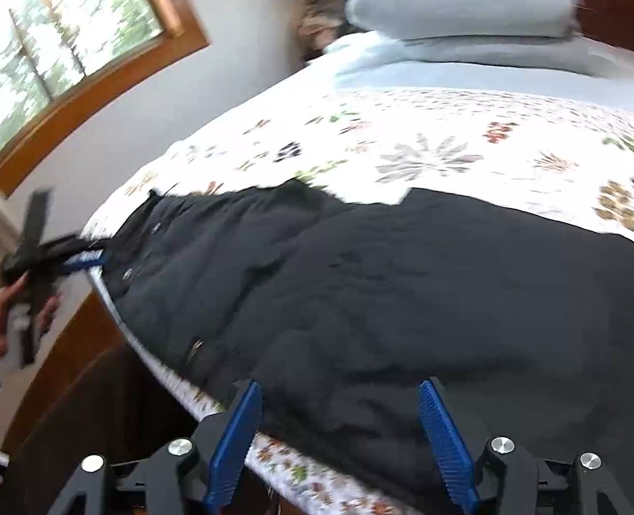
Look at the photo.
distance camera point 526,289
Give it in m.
I'd say 0.163m.
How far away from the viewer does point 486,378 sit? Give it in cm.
Roughly 13.8cm.
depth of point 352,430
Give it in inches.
Close to 6.3in.
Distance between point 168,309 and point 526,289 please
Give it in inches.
About 13.0in.
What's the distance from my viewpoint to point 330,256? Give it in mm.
Close to 264mm.
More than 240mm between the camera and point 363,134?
Yes
